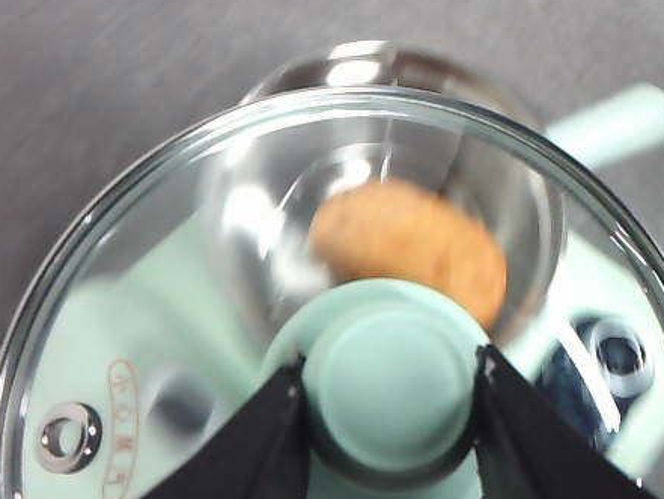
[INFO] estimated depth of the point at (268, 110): 17.0 cm
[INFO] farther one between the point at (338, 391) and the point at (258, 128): the point at (258, 128)
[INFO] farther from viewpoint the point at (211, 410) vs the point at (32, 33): the point at (32, 33)
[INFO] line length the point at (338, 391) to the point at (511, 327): 18.5 cm
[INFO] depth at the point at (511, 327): 27.5 cm
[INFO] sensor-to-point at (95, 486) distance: 16.5 cm
